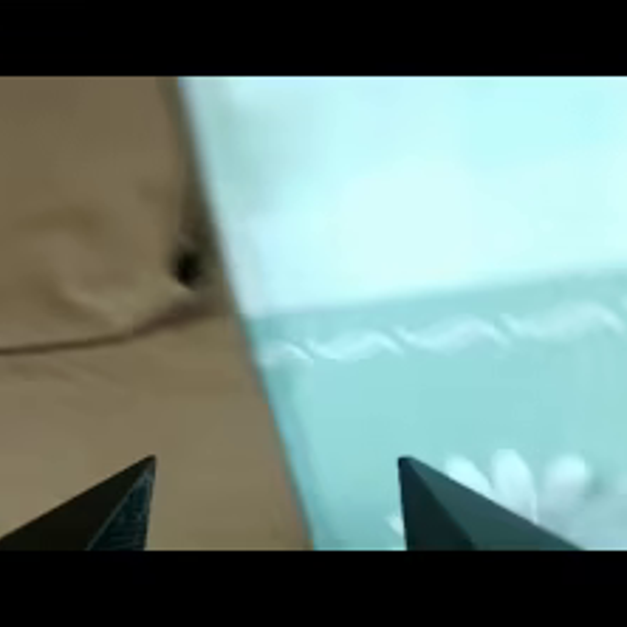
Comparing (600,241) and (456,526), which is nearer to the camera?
(456,526)

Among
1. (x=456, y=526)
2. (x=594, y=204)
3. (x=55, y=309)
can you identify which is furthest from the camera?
(x=55, y=309)

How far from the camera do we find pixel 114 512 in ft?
0.49

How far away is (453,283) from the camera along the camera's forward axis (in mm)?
241

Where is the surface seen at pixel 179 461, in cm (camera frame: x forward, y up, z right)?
(32.0, -7.5, -6.8)

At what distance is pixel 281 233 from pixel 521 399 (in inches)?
4.42

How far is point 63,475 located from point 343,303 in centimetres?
20.1

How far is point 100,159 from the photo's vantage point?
0.26 m

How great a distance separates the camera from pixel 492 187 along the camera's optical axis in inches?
8.74

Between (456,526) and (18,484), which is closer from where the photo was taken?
(456,526)

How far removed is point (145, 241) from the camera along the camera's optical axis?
26.7 centimetres

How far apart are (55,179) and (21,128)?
0.02 meters

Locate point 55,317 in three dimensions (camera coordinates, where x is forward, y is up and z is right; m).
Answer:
(0.299, -0.002, -0.122)

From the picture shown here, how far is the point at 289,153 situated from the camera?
0.23 meters

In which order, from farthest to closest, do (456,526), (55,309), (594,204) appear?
(55,309) → (594,204) → (456,526)

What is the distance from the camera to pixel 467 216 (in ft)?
0.75

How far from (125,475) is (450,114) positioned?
5.90 inches

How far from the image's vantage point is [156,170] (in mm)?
251

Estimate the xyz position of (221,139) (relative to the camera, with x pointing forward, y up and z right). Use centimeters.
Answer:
(23.9, 6.3, -3.4)

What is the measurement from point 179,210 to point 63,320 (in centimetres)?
8.9

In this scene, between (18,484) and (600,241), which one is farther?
(18,484)

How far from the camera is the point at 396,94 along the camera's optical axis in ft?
0.71

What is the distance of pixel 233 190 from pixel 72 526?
0.481 feet
